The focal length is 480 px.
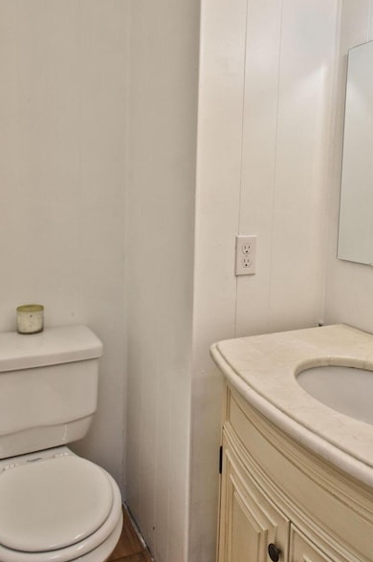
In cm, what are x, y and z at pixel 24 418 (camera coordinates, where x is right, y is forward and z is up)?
(-51, 155, -44)

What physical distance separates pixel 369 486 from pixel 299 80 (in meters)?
1.13

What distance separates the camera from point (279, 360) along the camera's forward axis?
1.11 meters

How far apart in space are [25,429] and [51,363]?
0.23 meters

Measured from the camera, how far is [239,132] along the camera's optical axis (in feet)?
4.26

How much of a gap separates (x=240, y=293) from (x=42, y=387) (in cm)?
72

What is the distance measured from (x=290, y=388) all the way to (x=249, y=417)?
0.49 feet

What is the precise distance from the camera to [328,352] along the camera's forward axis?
1179mm

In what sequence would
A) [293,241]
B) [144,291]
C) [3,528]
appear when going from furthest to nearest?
1. [144,291]
2. [293,241]
3. [3,528]

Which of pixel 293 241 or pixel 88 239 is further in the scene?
pixel 88 239

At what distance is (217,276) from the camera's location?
1334 mm

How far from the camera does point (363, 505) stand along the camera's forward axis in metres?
0.70

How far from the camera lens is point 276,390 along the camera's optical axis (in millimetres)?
930

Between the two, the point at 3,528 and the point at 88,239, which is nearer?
the point at 3,528

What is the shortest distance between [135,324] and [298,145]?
2.91 feet

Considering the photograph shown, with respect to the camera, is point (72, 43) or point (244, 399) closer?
point (244, 399)

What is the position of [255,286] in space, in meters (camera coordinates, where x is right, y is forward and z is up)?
(0.21, 1.41, -0.01)

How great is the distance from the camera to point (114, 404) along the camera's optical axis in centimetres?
196

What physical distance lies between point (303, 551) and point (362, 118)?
1.11 meters

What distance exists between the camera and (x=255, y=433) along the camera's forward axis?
1010 mm

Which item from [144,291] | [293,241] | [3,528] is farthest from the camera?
[144,291]

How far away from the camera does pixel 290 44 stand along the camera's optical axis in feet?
4.40

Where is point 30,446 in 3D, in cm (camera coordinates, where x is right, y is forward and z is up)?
(-51, 159, -54)
